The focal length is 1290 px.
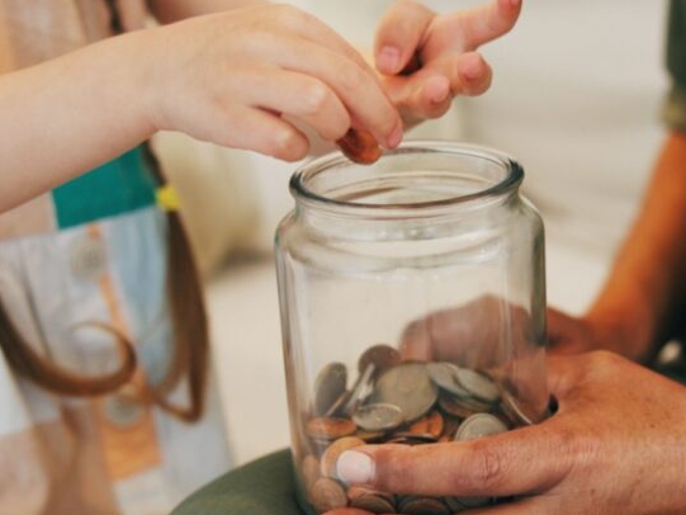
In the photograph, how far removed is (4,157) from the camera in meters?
0.75

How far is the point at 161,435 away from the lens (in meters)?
1.04

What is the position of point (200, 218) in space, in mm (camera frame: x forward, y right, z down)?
(1458, -158, -43)

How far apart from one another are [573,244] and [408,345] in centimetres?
76

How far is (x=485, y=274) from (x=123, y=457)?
0.41m

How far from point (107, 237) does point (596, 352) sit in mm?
386

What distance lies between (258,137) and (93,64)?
127 millimetres

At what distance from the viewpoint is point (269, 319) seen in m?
1.40

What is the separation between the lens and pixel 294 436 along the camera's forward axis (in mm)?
775

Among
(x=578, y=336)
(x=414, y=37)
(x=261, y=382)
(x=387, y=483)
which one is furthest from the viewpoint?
(x=261, y=382)

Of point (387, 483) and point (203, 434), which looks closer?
point (387, 483)

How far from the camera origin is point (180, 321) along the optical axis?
3.31 feet

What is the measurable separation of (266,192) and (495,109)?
11.2 inches

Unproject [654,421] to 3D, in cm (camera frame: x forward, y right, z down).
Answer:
(74, 18, 10)

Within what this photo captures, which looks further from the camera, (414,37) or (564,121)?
(564,121)

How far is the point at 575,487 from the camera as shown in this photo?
2.34ft

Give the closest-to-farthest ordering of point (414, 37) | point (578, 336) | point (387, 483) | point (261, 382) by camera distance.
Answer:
point (387, 483) → point (414, 37) → point (578, 336) → point (261, 382)

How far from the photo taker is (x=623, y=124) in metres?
1.46

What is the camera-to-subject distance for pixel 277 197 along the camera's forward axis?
1509mm

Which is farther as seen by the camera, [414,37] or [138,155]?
[138,155]

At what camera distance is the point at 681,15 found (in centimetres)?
116

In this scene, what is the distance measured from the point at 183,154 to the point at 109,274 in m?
0.46

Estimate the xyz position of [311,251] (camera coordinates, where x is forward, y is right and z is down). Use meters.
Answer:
(0.74, -0.02, 0.00)
